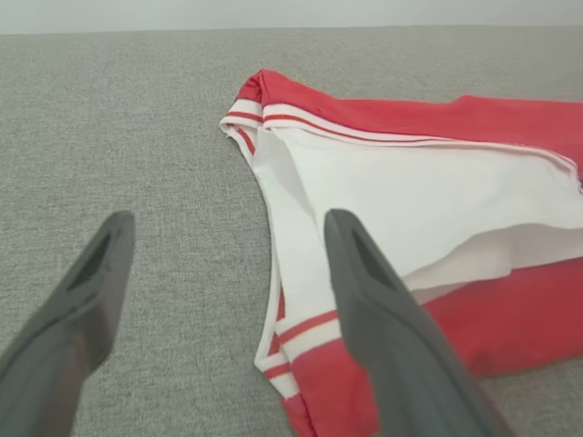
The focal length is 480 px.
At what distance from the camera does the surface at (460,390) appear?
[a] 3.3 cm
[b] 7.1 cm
b
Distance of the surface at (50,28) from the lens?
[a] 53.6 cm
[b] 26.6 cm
a
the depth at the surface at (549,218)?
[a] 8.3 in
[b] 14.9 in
a
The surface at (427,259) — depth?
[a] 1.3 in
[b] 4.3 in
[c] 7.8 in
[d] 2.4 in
c
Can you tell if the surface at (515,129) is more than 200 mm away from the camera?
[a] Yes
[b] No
a
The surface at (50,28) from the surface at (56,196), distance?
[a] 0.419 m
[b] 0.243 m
a
